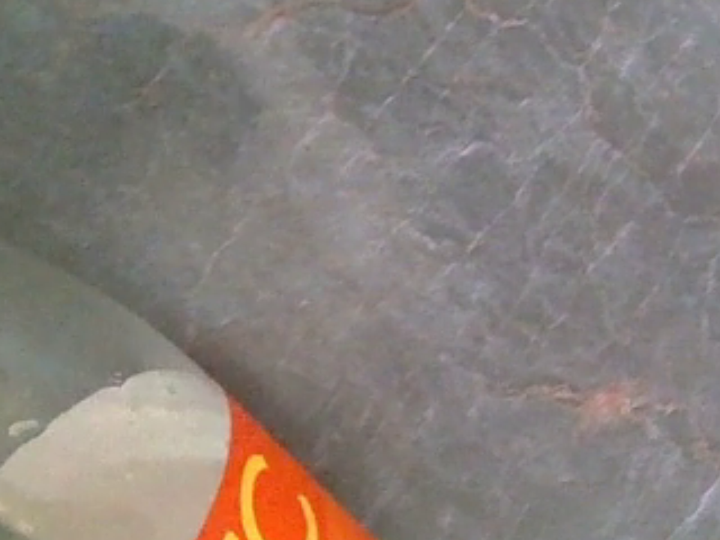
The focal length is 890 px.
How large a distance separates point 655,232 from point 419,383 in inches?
2.62

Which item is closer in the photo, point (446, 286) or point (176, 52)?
point (176, 52)

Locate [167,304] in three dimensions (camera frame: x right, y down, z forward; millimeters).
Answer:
(-32, 6, 155)

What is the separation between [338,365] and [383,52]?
0.060 metres

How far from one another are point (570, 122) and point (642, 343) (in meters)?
0.064

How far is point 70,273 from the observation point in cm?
14.6

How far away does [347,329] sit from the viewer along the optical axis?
17.2cm

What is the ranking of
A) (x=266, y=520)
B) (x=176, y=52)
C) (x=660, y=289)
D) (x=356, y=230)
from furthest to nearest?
(x=660, y=289), (x=356, y=230), (x=176, y=52), (x=266, y=520)

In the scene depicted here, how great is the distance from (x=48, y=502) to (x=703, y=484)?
0.195 metres

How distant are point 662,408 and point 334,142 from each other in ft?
0.398

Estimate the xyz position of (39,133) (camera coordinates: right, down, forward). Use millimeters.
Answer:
(-47, -20, 136)

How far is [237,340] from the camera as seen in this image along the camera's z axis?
16.3 centimetres

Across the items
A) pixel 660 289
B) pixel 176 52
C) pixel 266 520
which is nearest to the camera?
pixel 266 520

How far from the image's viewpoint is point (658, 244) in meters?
0.201

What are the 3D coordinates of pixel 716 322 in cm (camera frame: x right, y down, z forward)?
(9.3, 1.4, 22.1)

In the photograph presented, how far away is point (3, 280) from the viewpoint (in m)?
0.141

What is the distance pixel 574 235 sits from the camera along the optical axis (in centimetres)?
18.9

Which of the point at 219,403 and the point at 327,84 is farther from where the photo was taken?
the point at 327,84

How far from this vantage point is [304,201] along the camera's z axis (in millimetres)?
159

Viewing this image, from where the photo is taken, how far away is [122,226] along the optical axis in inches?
5.77

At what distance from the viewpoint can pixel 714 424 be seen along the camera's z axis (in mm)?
235

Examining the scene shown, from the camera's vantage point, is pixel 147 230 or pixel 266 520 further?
pixel 147 230

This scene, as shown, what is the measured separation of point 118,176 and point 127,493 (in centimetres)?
5.4
